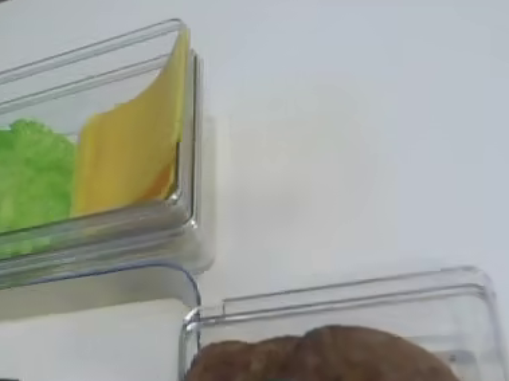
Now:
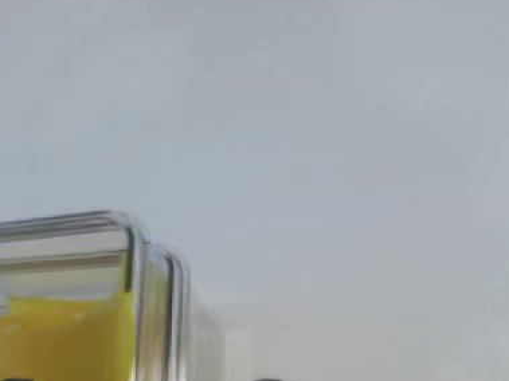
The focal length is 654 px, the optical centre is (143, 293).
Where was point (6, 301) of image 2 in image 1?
[116, 102]
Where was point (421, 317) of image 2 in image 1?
[306, 93]
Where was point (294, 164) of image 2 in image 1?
[250, 52]
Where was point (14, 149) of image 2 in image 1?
[106, 72]
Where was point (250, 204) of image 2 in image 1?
[230, 70]
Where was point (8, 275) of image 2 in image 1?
[122, 78]
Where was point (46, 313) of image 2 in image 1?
[138, 97]
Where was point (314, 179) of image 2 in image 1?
[259, 55]
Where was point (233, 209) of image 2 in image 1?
[221, 73]
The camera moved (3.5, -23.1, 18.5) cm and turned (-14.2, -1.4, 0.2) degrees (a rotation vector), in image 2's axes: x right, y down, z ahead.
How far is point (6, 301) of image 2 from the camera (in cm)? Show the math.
Match in image 1: (116, 102)
Lens distortion: small
With the camera's turn undone = (116, 102) rotated by (14.2, 1.4, -0.2) degrees = (129, -92)
Parallax in y = -92 - 301 = -393 px
Pixels from centre = -92 - 293 = -385 px
Depth = (focal length * move down - pixels from centre * move ahead) / parallax = (654 * (-23.1) - (-385) * 18.5) / (-393) = (-15107.4 - (-7122.5)) / (-393) = -7984.9 / (-393) = 20.3 cm
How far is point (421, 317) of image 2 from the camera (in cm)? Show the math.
Match in image 1: (306, 93)
Lens distortion: small
With the camera's turn undone = (306, 93) rotated by (14.2, 1.4, -0.2) degrees = (343, -106)
Parallax in y = -106 - 317 = -423 px
Pixels from centre = -106 - 293 = -399 px
Depth = (focal length * move down - pixels from centre * move ahead) / parallax = (654 * (-23.1) - (-399) * 18.5) / (-423) = (-15107.4 - (-7381.5)) / (-423) = -7725.9 / (-423) = 18.3 cm
